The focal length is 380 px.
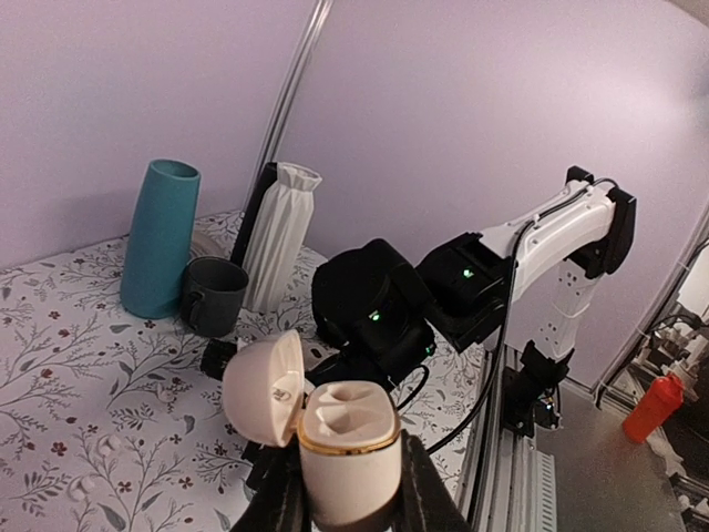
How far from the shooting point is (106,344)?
41.2cm

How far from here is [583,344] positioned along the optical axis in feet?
2.477

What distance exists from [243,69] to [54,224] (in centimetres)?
48.9

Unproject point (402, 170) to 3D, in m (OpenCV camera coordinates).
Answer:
(0.119, -0.206, 0.840)

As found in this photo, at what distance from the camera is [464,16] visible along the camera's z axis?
69.4 cm

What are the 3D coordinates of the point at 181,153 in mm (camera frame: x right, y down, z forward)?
(-340, -215, 687)

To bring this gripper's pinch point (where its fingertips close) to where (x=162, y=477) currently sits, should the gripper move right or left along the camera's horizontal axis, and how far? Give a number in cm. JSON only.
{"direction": "left", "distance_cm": 18.6}

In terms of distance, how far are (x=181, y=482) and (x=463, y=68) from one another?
0.872 metres

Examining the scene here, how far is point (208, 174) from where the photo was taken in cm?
79.6

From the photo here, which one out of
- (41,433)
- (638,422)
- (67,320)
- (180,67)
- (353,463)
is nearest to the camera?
(353,463)

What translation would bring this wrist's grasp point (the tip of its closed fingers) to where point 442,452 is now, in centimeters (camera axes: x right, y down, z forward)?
(12.8, 21.6, 37.7)

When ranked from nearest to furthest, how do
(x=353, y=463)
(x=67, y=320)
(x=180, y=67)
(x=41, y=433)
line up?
(x=353, y=463) → (x=41, y=433) → (x=67, y=320) → (x=180, y=67)

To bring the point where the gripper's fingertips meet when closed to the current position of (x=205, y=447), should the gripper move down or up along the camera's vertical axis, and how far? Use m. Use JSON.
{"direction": "down", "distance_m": 0.149}

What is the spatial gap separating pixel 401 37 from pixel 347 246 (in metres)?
0.526

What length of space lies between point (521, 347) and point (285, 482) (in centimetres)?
88.4

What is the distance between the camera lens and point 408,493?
0.069 metres

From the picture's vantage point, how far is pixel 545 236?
326 mm

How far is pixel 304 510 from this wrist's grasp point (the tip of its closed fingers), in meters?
0.027

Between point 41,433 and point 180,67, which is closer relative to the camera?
point 41,433

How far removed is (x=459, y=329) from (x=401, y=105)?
0.655 m

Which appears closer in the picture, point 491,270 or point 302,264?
point 491,270

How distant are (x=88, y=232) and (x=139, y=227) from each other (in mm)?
232

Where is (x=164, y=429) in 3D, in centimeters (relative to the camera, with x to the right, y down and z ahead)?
(-20.2, 18.3, 34.9)

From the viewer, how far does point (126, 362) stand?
0.402 meters

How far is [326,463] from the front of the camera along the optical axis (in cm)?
6.6

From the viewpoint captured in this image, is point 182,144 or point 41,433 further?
point 182,144

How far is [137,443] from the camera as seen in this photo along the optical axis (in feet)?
1.042
